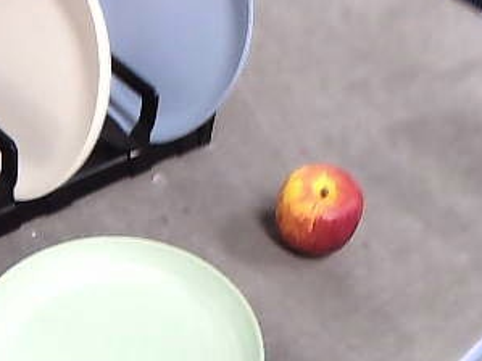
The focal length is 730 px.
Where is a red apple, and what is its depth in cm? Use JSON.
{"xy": [319, 208], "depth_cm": 59.5}
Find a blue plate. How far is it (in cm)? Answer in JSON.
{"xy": [174, 13], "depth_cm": 65.9}
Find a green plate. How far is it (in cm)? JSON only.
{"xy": [116, 350], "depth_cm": 52.2}
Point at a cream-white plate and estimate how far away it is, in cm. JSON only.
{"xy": [16, 53], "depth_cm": 58.6}
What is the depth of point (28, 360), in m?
0.501
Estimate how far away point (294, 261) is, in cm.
63.0
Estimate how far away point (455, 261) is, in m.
0.673
